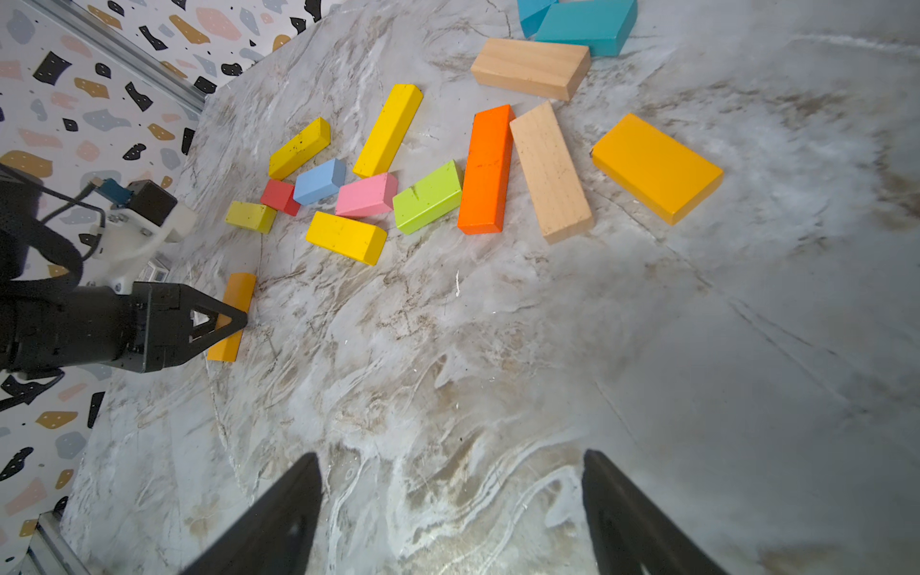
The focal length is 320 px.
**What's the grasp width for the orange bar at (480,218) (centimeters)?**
3.1 cm.

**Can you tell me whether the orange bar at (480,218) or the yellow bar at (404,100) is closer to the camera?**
The orange bar.

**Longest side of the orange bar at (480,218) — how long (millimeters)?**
91 mm.

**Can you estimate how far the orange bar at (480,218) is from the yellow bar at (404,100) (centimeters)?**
15.3 cm.

